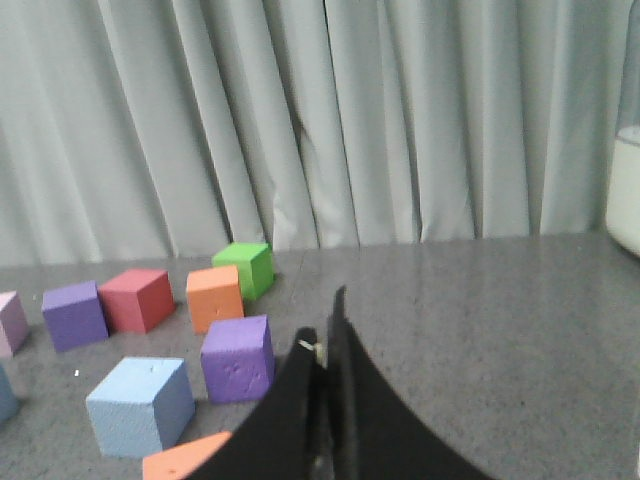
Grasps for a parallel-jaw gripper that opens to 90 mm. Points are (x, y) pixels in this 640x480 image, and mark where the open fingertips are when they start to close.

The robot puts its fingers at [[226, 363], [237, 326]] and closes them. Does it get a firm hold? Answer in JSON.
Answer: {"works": false, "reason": "finger_hits_object"}

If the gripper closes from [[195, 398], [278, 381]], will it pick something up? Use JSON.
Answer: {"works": false, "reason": "slips"}

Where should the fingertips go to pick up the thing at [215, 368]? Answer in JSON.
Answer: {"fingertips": [[194, 364], [285, 356]]}

